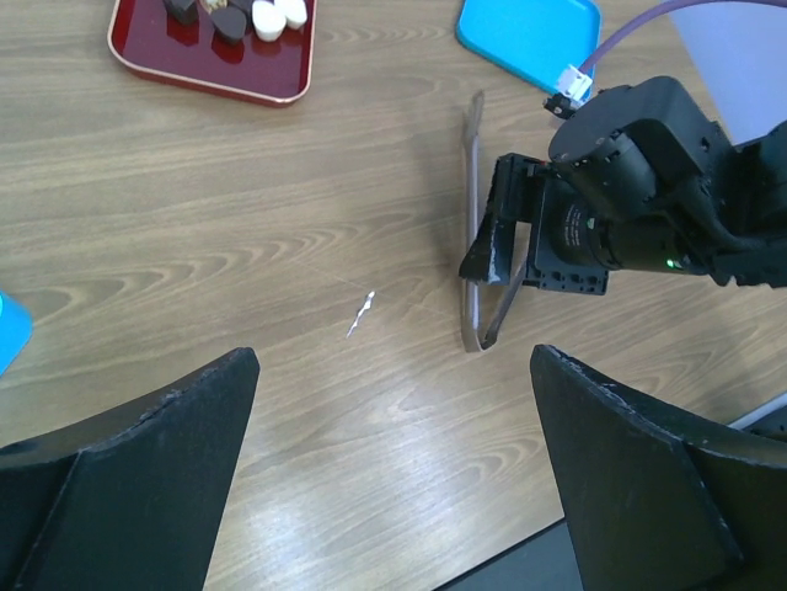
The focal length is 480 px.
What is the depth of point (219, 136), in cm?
41.8
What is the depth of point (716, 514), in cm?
6.4
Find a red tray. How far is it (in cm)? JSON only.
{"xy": [167, 52], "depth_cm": 42.2}
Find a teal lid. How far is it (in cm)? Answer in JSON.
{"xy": [15, 319], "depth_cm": 30.8}
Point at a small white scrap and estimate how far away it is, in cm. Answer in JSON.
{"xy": [367, 304], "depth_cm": 41.9}
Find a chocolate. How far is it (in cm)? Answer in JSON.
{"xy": [230, 24], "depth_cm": 43.5}
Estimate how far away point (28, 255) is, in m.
0.344
